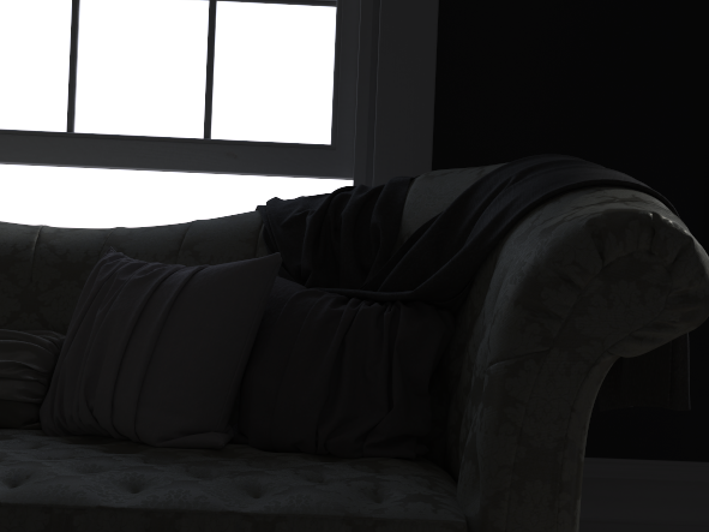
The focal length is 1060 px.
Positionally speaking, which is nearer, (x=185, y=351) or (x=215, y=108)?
(x=185, y=351)

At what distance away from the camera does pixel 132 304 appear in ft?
7.87

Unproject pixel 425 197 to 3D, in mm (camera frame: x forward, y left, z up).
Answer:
(2567, -171, 164)

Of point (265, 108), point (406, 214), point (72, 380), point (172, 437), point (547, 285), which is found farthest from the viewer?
point (265, 108)

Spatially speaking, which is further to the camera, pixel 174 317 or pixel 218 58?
pixel 218 58

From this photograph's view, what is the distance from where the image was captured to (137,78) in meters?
3.42

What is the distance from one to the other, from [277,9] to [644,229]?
2009mm

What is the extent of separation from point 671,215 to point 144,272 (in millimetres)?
1205

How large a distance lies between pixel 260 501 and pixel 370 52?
6.17ft

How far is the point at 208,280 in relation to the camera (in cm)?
238

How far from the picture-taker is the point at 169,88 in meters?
3.42

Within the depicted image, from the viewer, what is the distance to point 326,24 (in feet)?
11.2

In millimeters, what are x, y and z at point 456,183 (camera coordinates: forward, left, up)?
(2532, -243, 196)

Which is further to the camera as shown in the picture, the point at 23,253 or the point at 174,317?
the point at 23,253

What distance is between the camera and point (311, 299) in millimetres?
2427

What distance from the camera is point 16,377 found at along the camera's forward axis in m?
2.50

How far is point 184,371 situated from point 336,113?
4.38 feet

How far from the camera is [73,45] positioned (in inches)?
135

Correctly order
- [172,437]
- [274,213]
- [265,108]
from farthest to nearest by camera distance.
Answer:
[265,108], [274,213], [172,437]

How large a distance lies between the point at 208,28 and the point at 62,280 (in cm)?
107

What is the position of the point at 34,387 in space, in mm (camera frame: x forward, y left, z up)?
(2525, 751, -286)

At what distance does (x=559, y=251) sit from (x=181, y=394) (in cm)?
93

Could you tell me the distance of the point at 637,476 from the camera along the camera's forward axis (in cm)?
334
